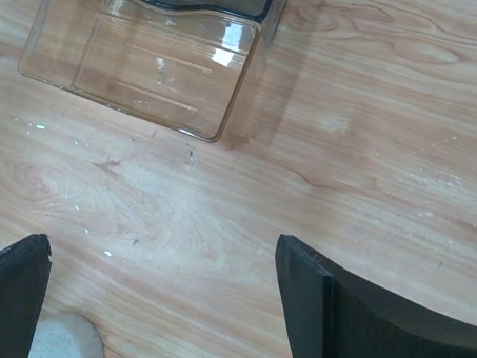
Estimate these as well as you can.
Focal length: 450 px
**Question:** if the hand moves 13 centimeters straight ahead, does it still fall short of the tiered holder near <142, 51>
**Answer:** yes

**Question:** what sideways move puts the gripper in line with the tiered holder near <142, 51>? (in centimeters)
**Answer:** Looks like 2.5 centimeters to the left.

